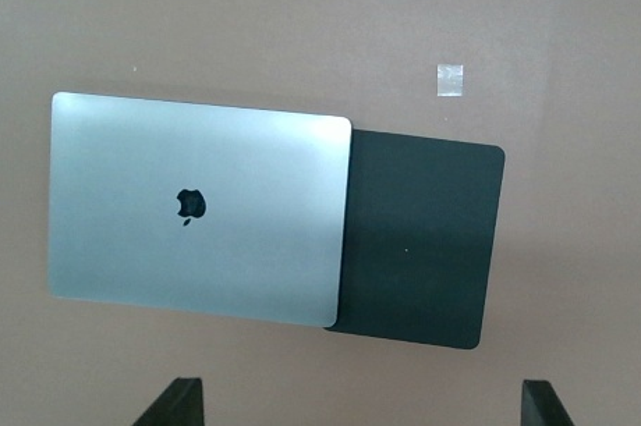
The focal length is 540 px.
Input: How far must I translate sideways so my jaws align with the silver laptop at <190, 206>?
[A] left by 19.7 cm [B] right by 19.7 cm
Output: [A] left by 19.7 cm
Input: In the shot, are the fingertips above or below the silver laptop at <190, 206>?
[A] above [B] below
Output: [B] below
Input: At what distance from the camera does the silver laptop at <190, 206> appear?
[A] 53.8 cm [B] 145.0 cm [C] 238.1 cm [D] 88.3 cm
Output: [A] 53.8 cm
